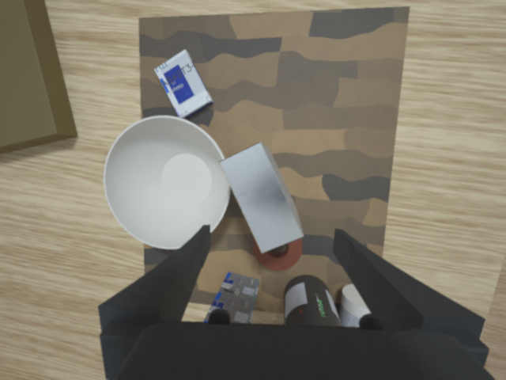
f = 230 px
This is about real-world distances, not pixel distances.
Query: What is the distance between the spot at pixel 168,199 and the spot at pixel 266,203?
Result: 20 centimeters.
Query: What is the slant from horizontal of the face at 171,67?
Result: 0 deg.
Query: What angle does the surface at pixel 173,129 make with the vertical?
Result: 30 deg.
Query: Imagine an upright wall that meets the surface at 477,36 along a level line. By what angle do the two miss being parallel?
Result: 90 deg.
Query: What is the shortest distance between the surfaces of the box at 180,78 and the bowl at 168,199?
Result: 3 centimeters.
